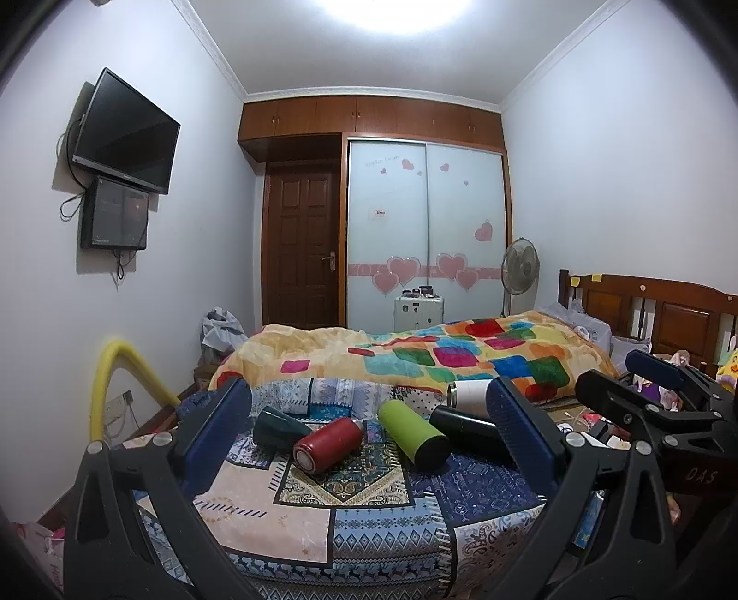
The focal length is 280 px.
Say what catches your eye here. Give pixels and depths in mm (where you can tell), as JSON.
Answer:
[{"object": "dark green cup", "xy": [276, 426], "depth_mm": 403}, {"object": "yellow foam tube", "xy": [100, 383]}, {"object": "white cup", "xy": [470, 393], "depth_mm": 501}, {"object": "patterned cloth", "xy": [295, 513], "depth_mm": 275}, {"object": "black flask", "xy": [466, 426], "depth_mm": 412}, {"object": "red flask", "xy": [329, 445], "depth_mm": 377}]

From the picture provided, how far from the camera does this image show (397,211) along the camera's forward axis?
236.7 centimetres

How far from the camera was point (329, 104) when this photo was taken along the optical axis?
2.18 metres

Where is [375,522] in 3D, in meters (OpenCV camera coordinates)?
(0.006, 0.274, 0.266)

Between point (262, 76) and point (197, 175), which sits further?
point (262, 76)

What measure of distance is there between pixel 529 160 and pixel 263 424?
2557mm

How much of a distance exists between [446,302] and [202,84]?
2695 mm

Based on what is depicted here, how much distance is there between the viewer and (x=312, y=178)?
2.88 metres

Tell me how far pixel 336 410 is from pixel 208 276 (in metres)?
1.73

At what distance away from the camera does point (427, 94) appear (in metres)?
2.19

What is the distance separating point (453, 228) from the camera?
2.38 m

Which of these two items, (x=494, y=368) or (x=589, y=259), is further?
(x=589, y=259)

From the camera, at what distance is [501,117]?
2261 mm

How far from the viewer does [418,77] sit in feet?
6.36

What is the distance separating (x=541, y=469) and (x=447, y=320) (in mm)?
2456

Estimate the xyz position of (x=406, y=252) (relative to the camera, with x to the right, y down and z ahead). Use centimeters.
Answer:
(30.5, -38.6, 240.2)

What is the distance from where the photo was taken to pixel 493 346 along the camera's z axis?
1.11 meters

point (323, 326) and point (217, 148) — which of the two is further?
point (323, 326)
